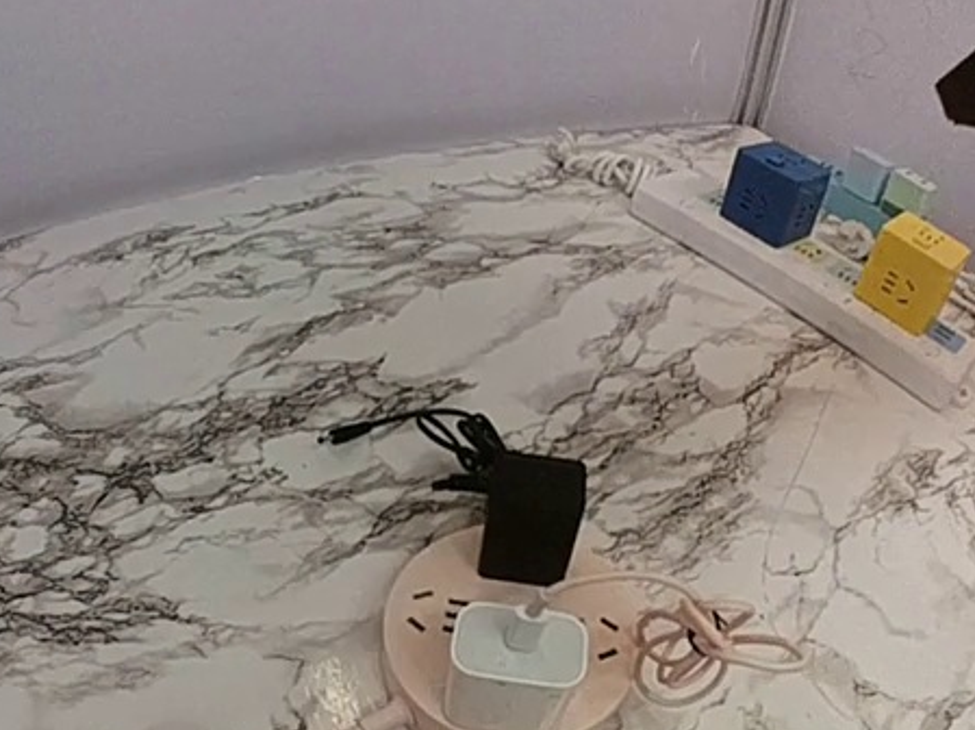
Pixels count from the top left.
Facing the camera, which way do I nudge the white charger @ [515, 657] so it gets nearer the white power strip @ [811, 279], my left or right?
(A) right (B) left
Answer: B
Starting a slow downward pan at the top of the picture, which would a viewer see before the other: the black adapter @ [535, 507] or the white charger @ [515, 657]?
(A) the black adapter (B) the white charger
Answer: A
Which side of the white power strip @ [811, 279], right or left from the camera's view, is farther from the white charger @ [515, 657] for a hand to reach in?
(A) right (B) left
Answer: A
Would it be a mistake to say the white charger @ [515, 657] is farther from the camera than the white power strip @ [811, 279]?
(A) yes (B) no
Answer: A
A laser rangefinder at the camera fires one pulse that strikes both the black adapter @ [535, 507] and the white power strip @ [811, 279]. Does the reflection off the black adapter @ [535, 507] come back earlier?
(A) yes (B) no
Answer: A
